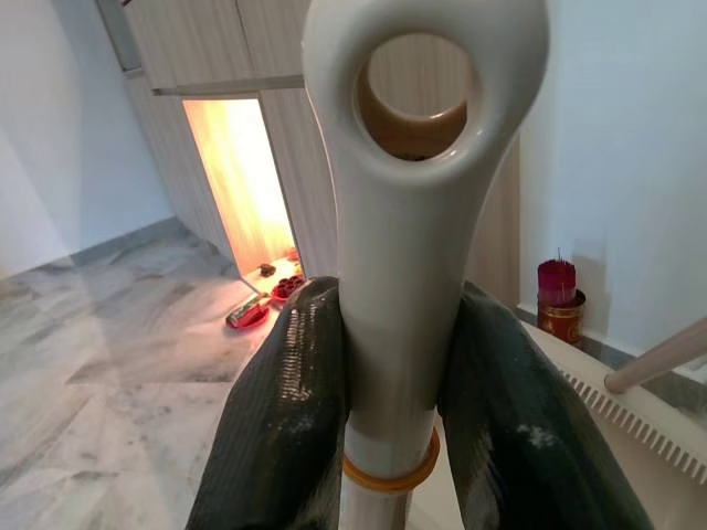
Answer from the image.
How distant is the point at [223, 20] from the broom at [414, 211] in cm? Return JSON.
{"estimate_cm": 111.4}
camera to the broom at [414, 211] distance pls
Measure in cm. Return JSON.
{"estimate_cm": 6.1}
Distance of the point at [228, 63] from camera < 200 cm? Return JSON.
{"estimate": true}
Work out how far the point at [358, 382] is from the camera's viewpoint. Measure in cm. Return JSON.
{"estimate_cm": 8.1}
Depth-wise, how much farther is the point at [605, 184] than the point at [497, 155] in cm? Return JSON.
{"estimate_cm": 82.5}
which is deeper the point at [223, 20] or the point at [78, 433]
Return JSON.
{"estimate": "point at [78, 433]"}
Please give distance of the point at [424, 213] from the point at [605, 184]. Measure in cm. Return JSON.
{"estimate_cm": 96.8}
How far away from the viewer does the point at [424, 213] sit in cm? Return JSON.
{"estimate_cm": 6.2}
